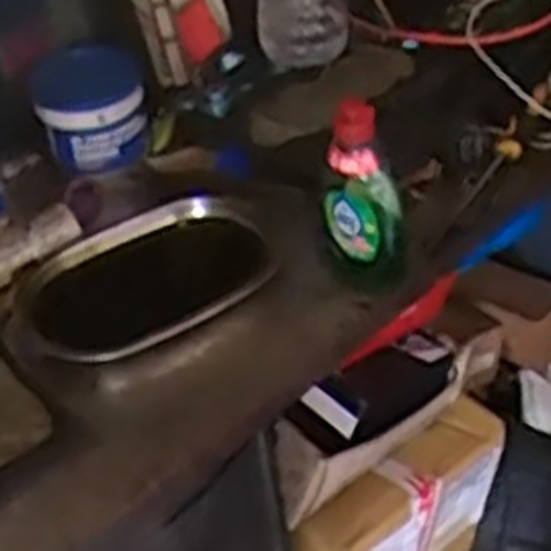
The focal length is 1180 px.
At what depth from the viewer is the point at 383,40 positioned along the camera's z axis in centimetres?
111.6

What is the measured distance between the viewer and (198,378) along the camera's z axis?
894mm

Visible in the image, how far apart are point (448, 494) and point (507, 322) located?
0.864 ft

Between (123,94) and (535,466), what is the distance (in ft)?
2.169

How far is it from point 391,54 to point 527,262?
0.480m

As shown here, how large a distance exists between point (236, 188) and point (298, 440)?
0.851ft

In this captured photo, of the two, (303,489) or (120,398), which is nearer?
(120,398)

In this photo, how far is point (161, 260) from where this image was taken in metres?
1.264

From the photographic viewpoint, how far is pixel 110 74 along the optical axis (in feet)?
3.579

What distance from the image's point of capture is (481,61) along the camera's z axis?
3.518 ft

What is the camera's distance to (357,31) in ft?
3.729

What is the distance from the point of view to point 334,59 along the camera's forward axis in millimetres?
1133

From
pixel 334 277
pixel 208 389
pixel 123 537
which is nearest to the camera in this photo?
pixel 123 537

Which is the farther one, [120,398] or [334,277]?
[334,277]

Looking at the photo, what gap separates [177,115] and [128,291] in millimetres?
252

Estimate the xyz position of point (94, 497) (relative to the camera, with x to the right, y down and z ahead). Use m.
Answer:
(-0.121, 0.148, 0.809)

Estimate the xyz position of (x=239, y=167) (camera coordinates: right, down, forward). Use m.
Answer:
(-0.034, -0.101, 1.103)

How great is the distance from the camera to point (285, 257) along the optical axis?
3.272 ft

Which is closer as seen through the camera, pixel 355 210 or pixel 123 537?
pixel 123 537

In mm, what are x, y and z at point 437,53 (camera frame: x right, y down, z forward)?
(151, -207, 1083)

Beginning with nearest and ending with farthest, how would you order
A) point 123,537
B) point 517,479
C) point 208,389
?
point 123,537, point 208,389, point 517,479

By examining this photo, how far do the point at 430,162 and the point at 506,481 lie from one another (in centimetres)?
51.7

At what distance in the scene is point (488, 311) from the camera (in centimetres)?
144.5
